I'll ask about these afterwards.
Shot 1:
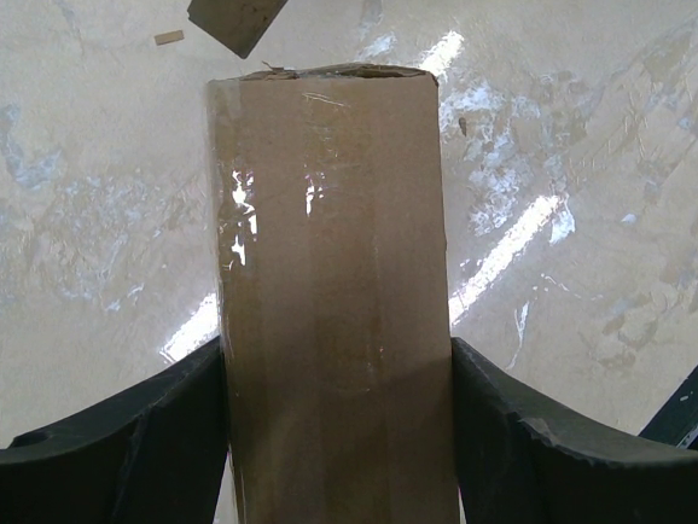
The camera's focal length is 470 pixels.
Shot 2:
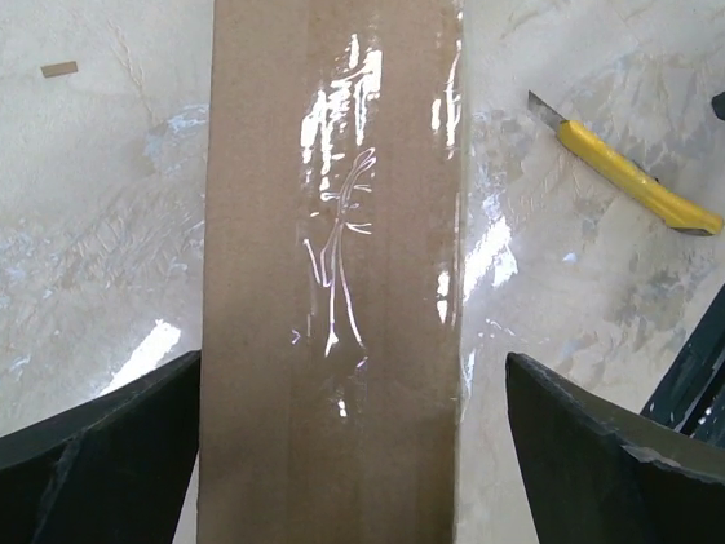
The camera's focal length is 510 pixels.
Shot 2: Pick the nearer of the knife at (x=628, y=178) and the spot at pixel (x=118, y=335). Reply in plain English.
I'd say the spot at pixel (x=118, y=335).
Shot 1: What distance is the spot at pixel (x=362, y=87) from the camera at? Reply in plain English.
I'd say 12.0 cm.
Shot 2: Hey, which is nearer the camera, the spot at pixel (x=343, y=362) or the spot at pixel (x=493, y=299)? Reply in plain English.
Closer: the spot at pixel (x=343, y=362)
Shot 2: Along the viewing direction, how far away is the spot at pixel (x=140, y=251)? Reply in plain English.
Approximately 28.7 cm.
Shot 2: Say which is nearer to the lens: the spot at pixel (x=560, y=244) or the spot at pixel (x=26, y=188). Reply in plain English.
Should be the spot at pixel (x=26, y=188).
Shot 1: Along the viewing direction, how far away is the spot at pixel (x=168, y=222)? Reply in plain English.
Maybe 30.4 cm.
